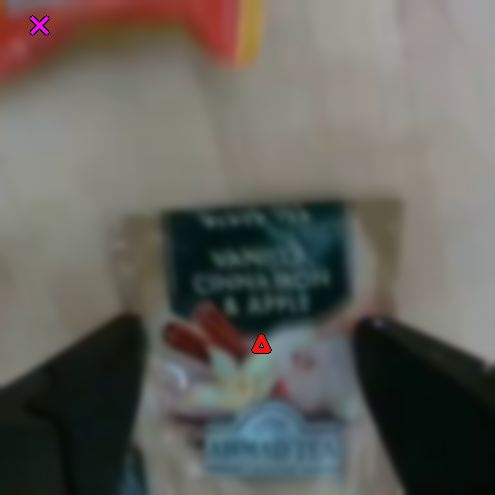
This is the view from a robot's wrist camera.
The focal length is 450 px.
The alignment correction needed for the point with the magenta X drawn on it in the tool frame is 4.0 centimetres left and 6.5 centimetres up.
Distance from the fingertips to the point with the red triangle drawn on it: 1.1 centimetres.
